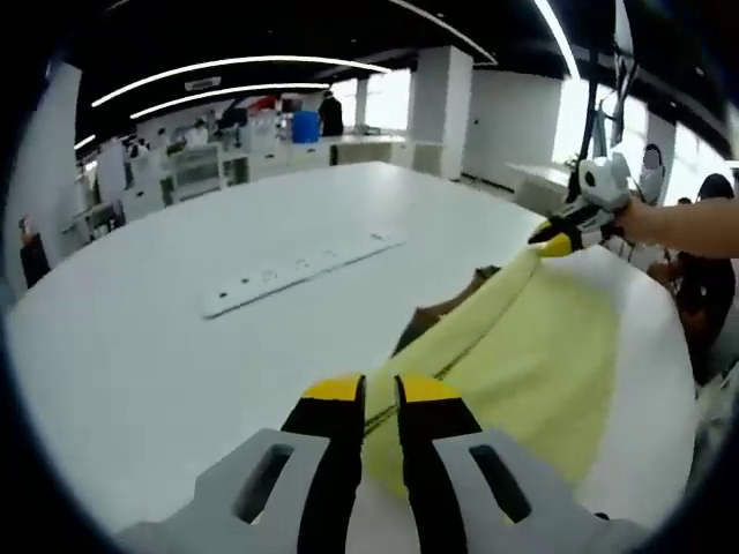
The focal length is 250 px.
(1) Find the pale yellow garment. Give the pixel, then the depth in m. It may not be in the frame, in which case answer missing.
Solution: (543, 346), 0.19 m
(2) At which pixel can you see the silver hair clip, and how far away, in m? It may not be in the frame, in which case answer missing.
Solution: missing
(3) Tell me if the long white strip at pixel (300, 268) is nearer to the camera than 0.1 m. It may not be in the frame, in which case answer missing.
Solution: No
